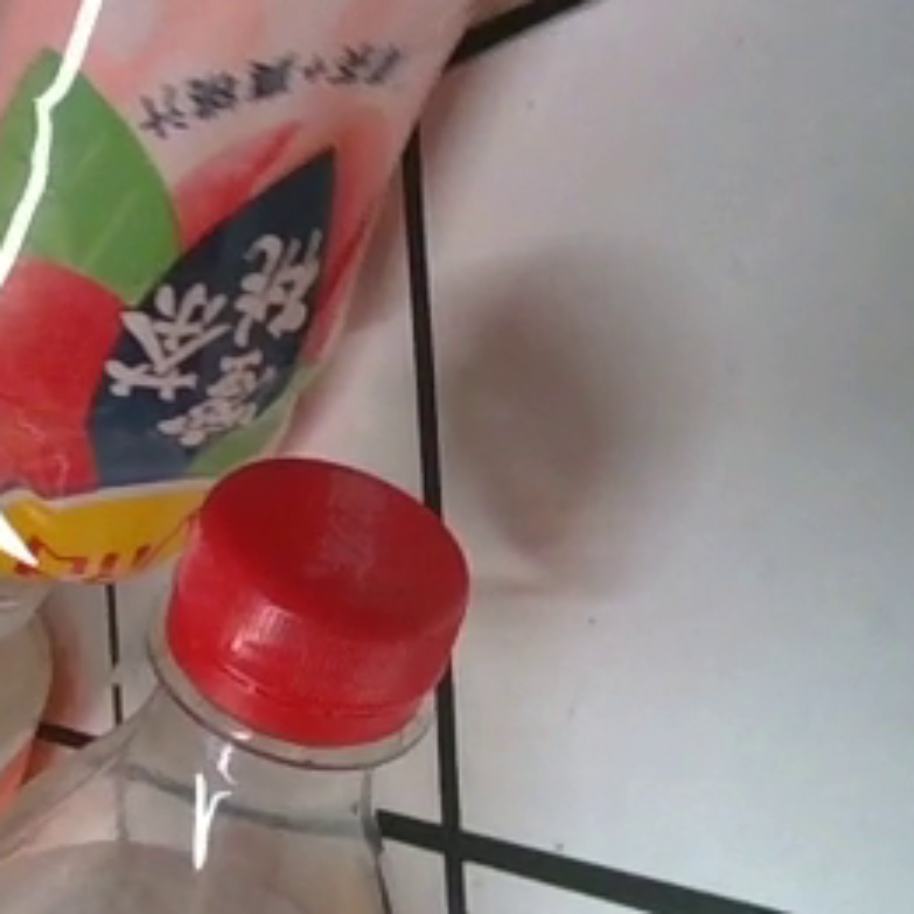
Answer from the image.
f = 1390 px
**If every pixel's x is replaced by the image width minus x, which side of the pink-labelled bottle at (x=180, y=894) does the red cap at (x=320, y=586) land on, right or left?**
left

**Seen from the reverse side of a transparent slide of this photo, which side of the red cap at (x=320, y=586) is the pink-labelled bottle at (x=180, y=894) on: left or right?**
right

